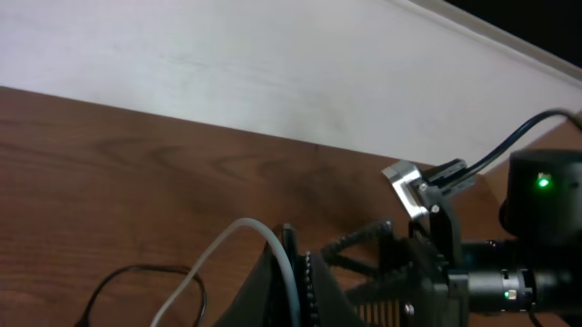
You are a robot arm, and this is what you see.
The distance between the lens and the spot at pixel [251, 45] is 0.51 meters.
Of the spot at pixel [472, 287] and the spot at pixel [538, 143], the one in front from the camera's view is the spot at pixel [472, 287].
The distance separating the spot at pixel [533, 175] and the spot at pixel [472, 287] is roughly 0.09 meters.
